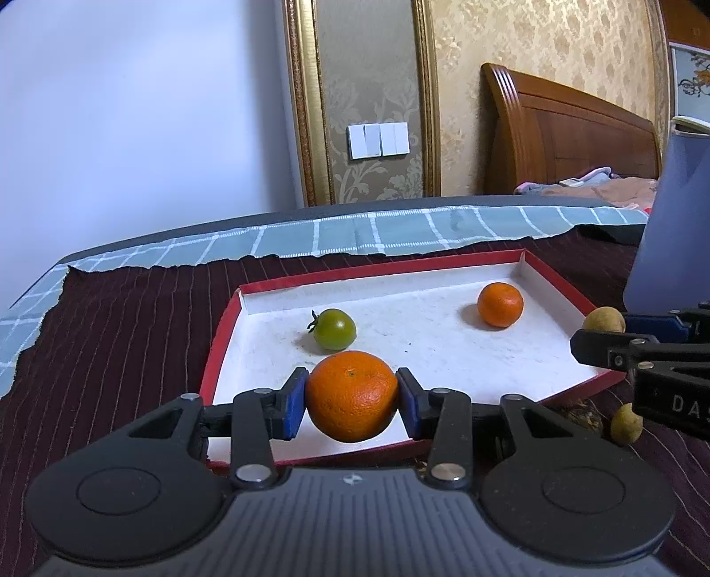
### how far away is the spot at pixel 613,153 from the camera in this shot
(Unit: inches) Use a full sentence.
The spot at pixel 613,153 lies at roughly 44.5 in from the camera.

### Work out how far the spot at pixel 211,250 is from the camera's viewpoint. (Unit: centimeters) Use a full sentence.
In this image, the depth of the spot at pixel 211,250 is roughly 49.6 cm.

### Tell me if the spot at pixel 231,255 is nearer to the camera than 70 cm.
yes

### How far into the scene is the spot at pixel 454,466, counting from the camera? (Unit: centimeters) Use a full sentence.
The z-distance from the camera to the spot at pixel 454,466 is 6.2 cm.

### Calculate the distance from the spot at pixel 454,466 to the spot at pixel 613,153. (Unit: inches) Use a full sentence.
The direct distance between the spot at pixel 454,466 and the spot at pixel 613,153 works out to 70.7 in.

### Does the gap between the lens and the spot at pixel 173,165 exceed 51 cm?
yes

